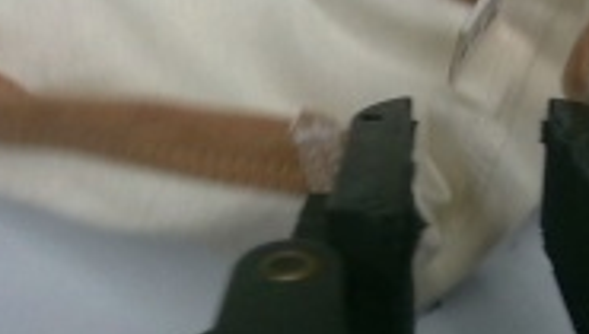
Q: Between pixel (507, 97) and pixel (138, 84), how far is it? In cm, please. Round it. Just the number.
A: 6
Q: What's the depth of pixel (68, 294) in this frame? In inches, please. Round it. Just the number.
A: 5
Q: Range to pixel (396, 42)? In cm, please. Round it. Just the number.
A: 13
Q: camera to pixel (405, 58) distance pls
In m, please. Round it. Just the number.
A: 0.12
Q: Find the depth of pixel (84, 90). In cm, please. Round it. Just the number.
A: 13
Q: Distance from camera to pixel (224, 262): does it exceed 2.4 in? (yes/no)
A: yes
